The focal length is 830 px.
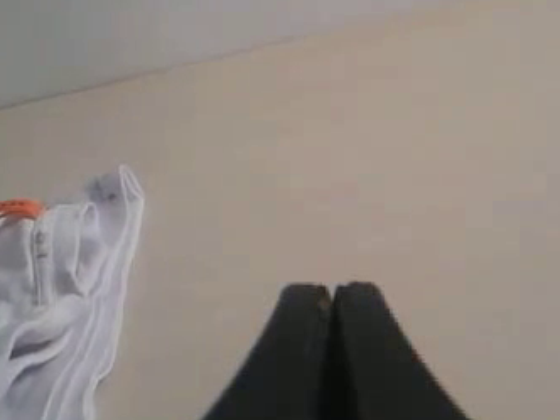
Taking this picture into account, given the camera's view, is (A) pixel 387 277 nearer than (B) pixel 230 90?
Yes

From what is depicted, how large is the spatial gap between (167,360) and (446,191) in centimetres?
17.3

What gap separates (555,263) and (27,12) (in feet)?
1.593

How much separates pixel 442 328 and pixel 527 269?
0.053 m

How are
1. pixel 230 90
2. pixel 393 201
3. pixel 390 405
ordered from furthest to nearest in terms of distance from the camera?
pixel 230 90 > pixel 393 201 > pixel 390 405

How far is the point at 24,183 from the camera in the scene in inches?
23.45

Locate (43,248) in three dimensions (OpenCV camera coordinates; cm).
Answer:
(-12.7, 2.0, 46.2)

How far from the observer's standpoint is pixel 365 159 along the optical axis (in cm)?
50.7

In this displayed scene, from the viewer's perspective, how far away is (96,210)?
49.9 centimetres

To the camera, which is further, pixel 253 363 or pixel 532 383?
pixel 532 383

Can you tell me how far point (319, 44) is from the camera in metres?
0.660

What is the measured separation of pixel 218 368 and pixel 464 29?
0.346 meters

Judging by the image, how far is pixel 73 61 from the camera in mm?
711

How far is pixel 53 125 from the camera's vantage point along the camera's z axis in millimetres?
661

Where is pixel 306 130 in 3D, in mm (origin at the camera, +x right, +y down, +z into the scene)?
(17, -53, 554)

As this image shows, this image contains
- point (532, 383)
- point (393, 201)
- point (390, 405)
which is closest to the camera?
point (390, 405)

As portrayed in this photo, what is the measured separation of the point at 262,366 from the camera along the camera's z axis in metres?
0.094

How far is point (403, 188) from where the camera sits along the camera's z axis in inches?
18.64

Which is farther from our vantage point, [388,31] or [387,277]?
[388,31]

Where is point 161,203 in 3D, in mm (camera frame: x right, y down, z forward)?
(-74, -5, 526)

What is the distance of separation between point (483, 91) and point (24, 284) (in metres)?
0.301

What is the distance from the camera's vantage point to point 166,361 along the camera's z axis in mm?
409

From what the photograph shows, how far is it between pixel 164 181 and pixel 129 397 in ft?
0.593
